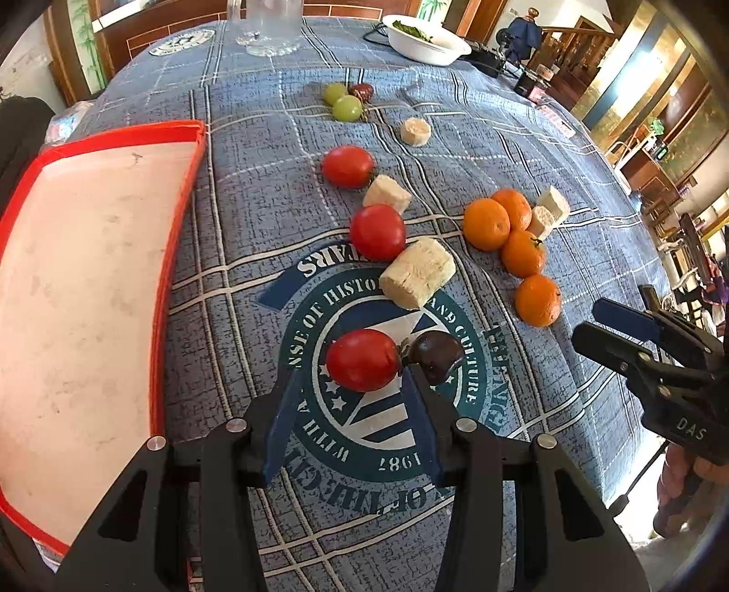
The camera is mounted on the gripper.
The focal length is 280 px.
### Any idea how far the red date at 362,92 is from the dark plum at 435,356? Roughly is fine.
248 mm.

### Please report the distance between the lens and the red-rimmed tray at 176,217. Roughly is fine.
124 mm.

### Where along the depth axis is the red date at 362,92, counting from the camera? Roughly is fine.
220 mm.

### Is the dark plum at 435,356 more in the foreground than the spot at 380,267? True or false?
True.

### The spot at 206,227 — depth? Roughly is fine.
156 mm.

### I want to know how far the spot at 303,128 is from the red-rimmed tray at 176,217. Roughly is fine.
133 mm.

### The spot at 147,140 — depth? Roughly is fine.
152 mm.

